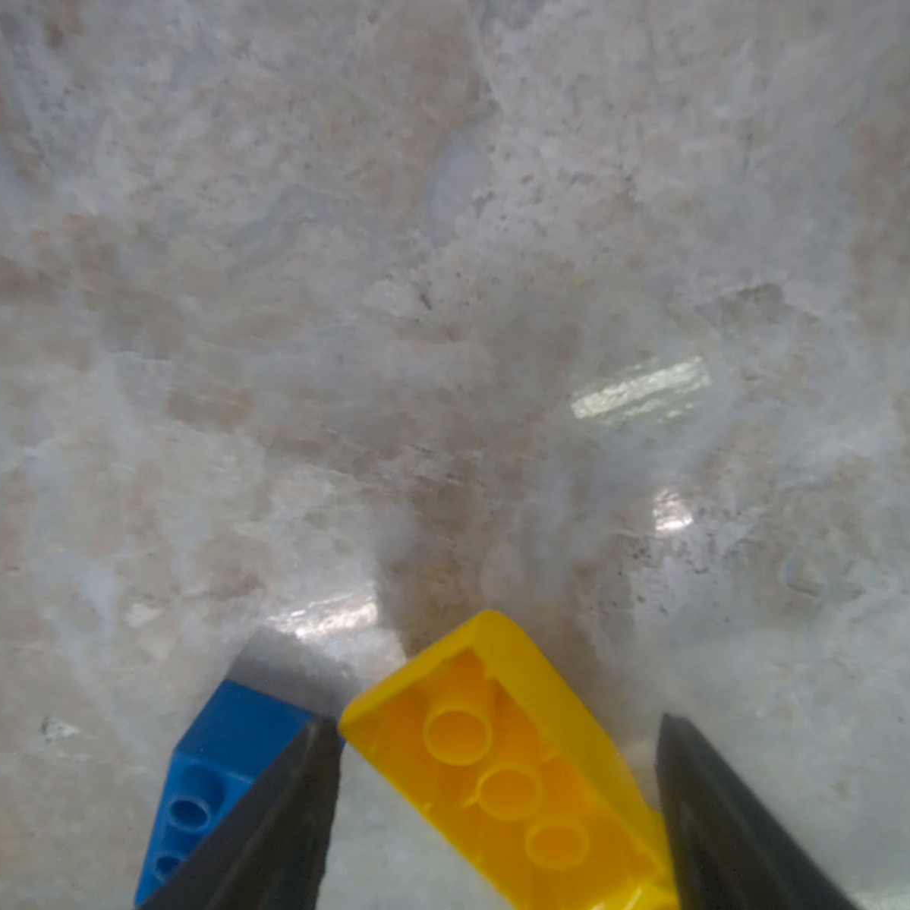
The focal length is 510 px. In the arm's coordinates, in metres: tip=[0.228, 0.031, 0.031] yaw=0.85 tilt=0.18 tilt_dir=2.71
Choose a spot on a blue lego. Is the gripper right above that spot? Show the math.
Blue lego: pixel (244, 725)
Where the gripper would land: (496, 746)
Gap right in the picture ≈ -0.056 m
Gap up in the picture ≈ -0.011 m (measured parallel to the ground, though from here the point appears above the landing spot)
Picture right, in the arm's axes = (cos(yaw), sin(yaw)) = (cos(0.85), sin(0.85)) = (0.660, 0.751)
Picture up, in the arm's axes = (-sin(yaw), cos(yaw)) = (-0.751, 0.660)
Move = gap right × picture right + gap up × picture up = -0.056 × (0.660, 0.751) + (-0.011) × (-0.751, 0.660) = (-0.029, -0.049) m
New position = tip + move = (0.228, 0.031) + (-0.029, -0.049) = (0.199, -0.018) m
Length of the move = √((-0.029)² + (-0.049)²) = 0.057 m
Lined up (within 0.02 m)? 0.057 ≥ 0.02, so no
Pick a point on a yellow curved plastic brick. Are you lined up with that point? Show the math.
Yellow curved plastic brick: pixel (477, 732)
Where the gripper would land: (496, 746)
Gap right in the picture ≈ -0.003 m
Gap up in the picture ≈ 0.002 m
Picture right, in the arm's axes = (cos(yaw), sin(yaw)) = (cos(0.85), sin(0.85)) = (0.660, 0.751)
Picture up, in the arm's axes = (-sin(yaw), cos(yaw)) = (-0.751, 0.660)
Move = gap right × picture right + gap up × picture up = -0.003 × (0.660, 0.751) + 0.002 × (-0.751, 0.660) = (-0.003, -0.001) m
New position = tip + move = (0.228, 0.031) + (-0.003, -0.001) = (0.225, 0.030) m
Length of the move = √((-0.003)² + (-0.001)²) = 0.003 m
Lined up (within 0.02 m)? 0.003 < 0.02, so yes
